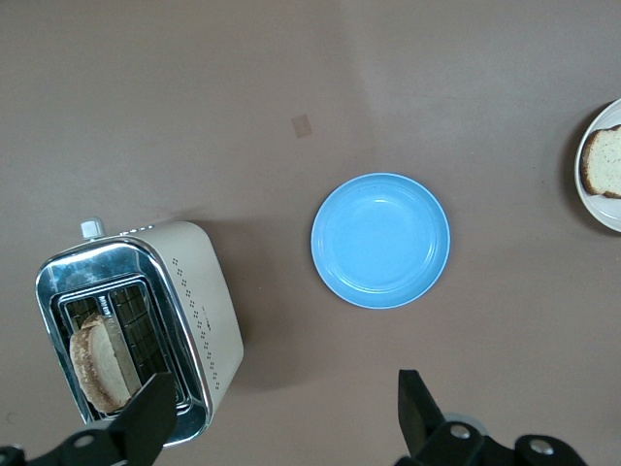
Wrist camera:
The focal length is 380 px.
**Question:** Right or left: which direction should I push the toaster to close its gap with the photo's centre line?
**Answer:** right

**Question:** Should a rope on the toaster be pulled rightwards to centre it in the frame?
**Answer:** yes

